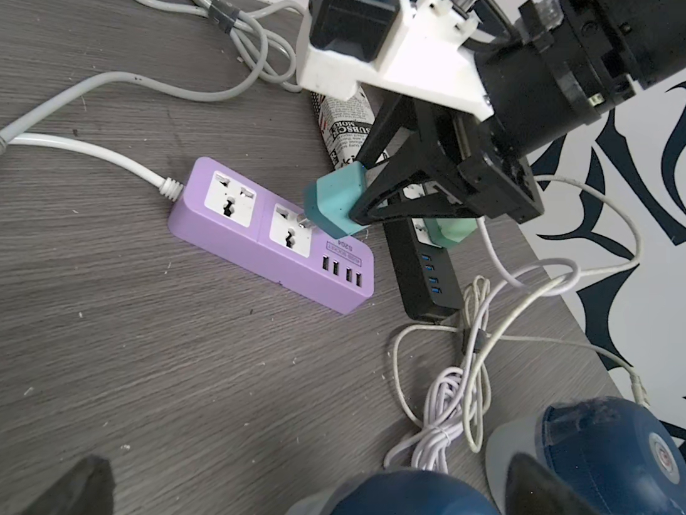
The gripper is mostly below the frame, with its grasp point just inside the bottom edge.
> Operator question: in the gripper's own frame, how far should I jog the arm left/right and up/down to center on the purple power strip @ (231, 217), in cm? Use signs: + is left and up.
(4.5, -2.5)
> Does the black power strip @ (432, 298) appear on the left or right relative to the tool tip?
right
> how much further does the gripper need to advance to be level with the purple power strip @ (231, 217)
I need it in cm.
19.9
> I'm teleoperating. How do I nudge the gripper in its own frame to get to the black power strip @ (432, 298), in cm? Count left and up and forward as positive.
(-11.7, -11.9, 24.8)
